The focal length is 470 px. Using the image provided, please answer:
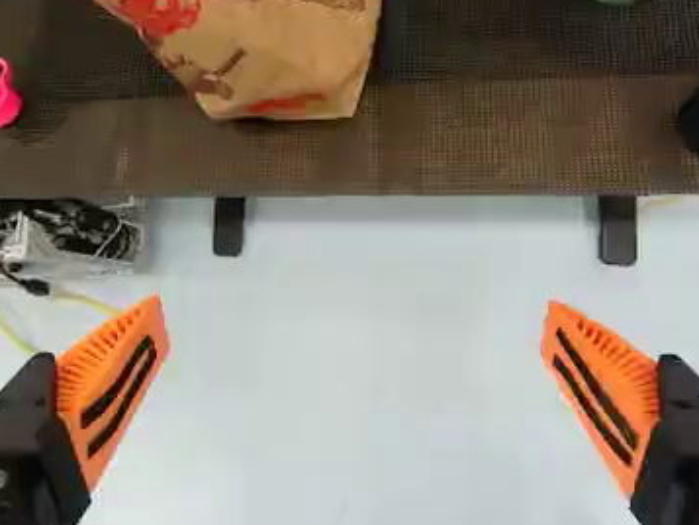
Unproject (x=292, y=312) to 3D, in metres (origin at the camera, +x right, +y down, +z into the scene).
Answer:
(-0.136, 0.121, 1.159)

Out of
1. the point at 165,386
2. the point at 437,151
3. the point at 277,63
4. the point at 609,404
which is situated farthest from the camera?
the point at 165,386

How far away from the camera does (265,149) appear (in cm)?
49.6

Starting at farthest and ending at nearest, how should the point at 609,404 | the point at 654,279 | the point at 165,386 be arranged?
1. the point at 165,386
2. the point at 654,279
3. the point at 609,404

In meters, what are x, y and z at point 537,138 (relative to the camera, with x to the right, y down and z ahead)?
(0.187, -0.123, 0.447)

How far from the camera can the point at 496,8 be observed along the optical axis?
0.470 m

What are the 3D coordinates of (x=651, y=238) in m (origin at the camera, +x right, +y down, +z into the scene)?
(0.675, -0.055, 1.025)

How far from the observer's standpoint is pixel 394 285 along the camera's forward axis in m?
1.121

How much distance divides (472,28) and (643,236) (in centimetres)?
78.9

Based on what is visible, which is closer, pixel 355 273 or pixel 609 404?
pixel 609 404

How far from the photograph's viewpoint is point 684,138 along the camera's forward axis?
16.60 inches

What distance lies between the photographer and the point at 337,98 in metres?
0.433

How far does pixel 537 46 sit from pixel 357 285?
75.5cm

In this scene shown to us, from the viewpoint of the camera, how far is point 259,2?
336mm

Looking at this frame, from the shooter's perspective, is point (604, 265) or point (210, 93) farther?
point (604, 265)

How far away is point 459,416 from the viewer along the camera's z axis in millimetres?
1058

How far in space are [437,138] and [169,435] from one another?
3.394ft

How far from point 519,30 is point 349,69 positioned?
7.51 inches

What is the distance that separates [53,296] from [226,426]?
60.0 centimetres

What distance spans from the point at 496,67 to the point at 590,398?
40.6cm

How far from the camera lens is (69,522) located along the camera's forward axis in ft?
0.418

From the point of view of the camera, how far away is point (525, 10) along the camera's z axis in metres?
0.464
